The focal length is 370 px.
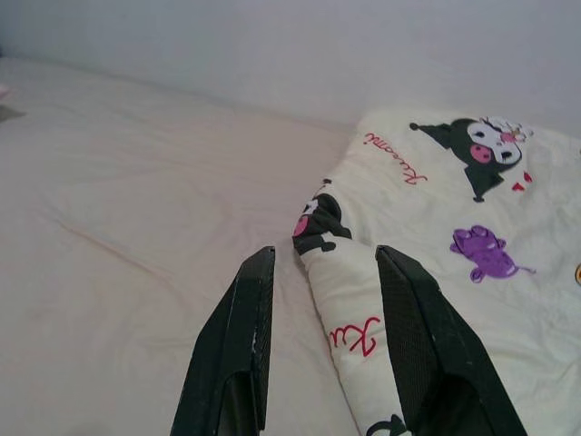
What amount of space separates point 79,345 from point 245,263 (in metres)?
0.42

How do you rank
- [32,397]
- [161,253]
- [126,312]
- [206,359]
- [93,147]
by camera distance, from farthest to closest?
[93,147], [161,253], [126,312], [32,397], [206,359]

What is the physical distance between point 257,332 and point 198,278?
0.45m

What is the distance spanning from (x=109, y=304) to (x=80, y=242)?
0.432 feet

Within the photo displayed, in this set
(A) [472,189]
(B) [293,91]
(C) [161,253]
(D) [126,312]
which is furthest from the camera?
(B) [293,91]

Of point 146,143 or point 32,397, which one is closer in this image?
point 32,397

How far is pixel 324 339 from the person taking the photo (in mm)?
440

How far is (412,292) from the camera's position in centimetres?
8.4

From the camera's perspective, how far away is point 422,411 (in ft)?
0.25

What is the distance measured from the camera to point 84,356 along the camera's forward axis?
1.357ft

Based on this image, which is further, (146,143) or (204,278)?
(146,143)

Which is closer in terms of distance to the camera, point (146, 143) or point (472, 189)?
point (472, 189)

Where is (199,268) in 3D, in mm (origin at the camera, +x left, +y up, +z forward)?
(129, -76, 517)

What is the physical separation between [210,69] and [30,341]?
72.6cm

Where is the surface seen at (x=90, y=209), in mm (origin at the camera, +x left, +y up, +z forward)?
(327, 8, 598)

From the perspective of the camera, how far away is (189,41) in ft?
2.97

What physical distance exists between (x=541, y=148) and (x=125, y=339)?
0.77 meters

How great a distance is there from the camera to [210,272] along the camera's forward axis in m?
0.51

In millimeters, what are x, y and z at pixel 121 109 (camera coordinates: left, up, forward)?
(408, 251, 881)

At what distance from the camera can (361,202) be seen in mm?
576

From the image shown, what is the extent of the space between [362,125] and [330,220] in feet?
0.94

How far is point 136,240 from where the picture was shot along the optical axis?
0.55m

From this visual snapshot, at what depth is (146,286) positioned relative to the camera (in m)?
0.49
